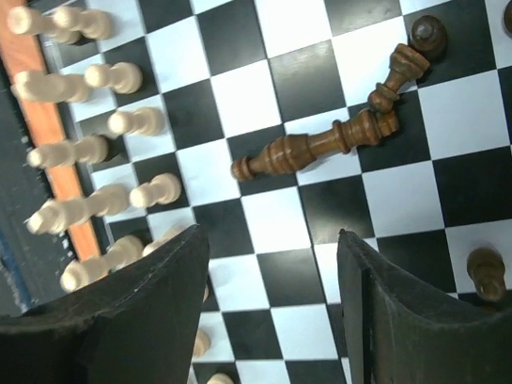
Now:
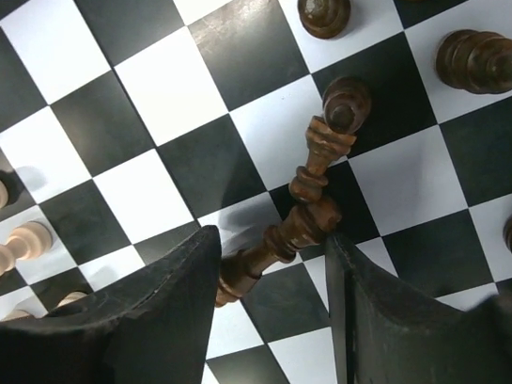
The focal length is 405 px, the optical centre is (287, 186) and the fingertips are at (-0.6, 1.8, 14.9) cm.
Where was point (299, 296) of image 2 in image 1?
[351, 204]
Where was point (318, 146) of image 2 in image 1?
[400, 64]
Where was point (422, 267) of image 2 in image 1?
[460, 194]
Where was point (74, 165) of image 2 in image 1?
[200, 66]
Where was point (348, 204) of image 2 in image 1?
[410, 126]
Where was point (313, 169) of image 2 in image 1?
[390, 84]
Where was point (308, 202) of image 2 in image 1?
[379, 111]
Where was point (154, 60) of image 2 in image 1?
out of view
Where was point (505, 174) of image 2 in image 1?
out of view
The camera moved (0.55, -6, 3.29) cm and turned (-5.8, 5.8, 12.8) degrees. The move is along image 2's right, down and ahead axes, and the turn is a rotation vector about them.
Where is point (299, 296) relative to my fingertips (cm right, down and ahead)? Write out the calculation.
Match in image 1: (351, 204)
Lens distortion: small
Without the rotation = (351, 204) rotated by (5.8, -5.8, -12.8) degrees = (308, 153)
Disparity in y = 153 - 296 = -143 px
Pixels from centre = 153 - 186 = -33 px
Depth = (focal length * move down - pixels from centre * move ahead) / disparity = (405 * (-6) - (-33) * 3.29) / (-143) = (-2430 - (-108.57)) / (-143) = -2321.43 / (-143) = 16.2 cm
Right of the camera = (x - centre x) * depth / focal length = (299 - 287) * 16.2 / 405 = 0.5 cm
Down from the camera = (y - centre y) * depth / focal length = (296 - 186) * 16.2 / 405 = 4.4 cm
From the fingertips = (right, down, depth) - fingertips = (0.5, 4.4, 16.2) - (-0.6, 1.8, 14.9) = (1.1, 2.6, 1.3) cm
Between the fingers? no
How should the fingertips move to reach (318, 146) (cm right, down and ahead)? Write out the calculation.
Match in image 1: (400, 64)
Lens distortion: small
Without the rotation = (400, 64) rotated by (5.8, -5.8, -12.8) degrees = (326, 3)
Disparity in y = 3 - 146 = -143 px
Pixels from centre = 3 - 186 = -183 px
Depth = (focal length * move down - pixels from centre * move ahead) / disparity = (405 * (-6) - (-183) * 3.29) / (-143) = (-2430 - (-602.07)) / (-143) = -1827.93 / (-143) = 12.8 cm
Right of the camera = (x - centre x) * depth / focal length = (318 - 287) * 12.8 / 405 = 1.0 cm
Down from the camera = (y - centre y) * depth / focal length = (146 - 186) * 12.8 / 405 = -1.3 cm
From the fingertips = (right, down, depth) - fingertips = (1.0, -1.3, 12.8) - (-0.6, 1.8, 14.9) = (1.6, -3.1, -2.1) cm
Between the fingers? no
